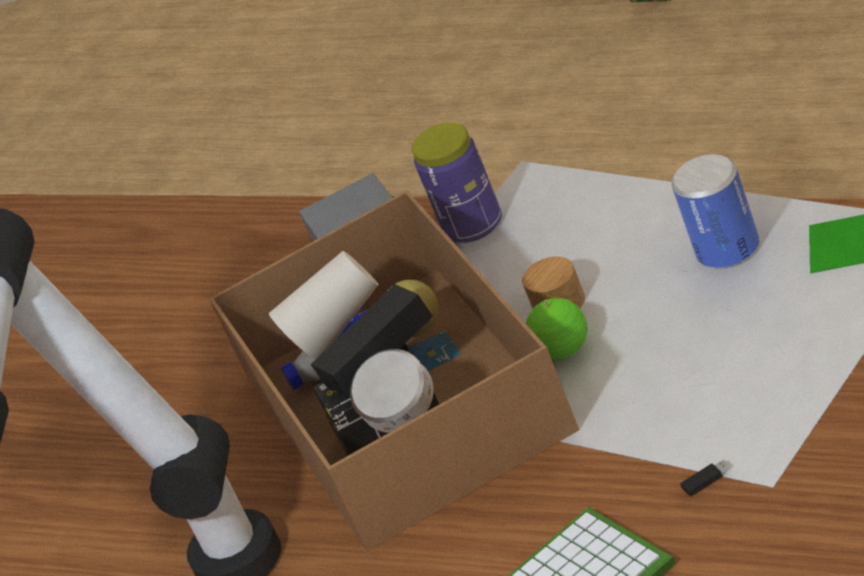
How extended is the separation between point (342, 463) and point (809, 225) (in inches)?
24.35

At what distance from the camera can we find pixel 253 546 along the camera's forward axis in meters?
2.84

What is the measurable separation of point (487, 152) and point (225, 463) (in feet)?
6.10

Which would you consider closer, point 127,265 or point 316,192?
point 127,265

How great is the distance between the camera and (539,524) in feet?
9.10

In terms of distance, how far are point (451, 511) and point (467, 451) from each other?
0.224 ft

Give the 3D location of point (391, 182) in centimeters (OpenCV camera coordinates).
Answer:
(-6.9, -18.1, 461.0)

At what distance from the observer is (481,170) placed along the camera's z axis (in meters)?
3.15

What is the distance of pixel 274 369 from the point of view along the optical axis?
311.8 centimetres

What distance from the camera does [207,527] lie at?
9.235ft

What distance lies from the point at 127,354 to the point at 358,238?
34.6cm

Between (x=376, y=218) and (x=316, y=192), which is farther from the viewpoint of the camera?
(x=316, y=192)

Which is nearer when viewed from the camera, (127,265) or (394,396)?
(394,396)

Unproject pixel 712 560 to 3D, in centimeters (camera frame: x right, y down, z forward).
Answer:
(27.6, 26.8, 265.3)

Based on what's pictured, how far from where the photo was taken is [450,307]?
3.10m

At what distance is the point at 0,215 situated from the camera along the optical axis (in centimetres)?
264.1

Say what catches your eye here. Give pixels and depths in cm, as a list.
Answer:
- plug [704, 477]: 273.4 cm
- can [391, 390]: 284.2 cm

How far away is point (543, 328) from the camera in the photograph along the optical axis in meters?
2.93
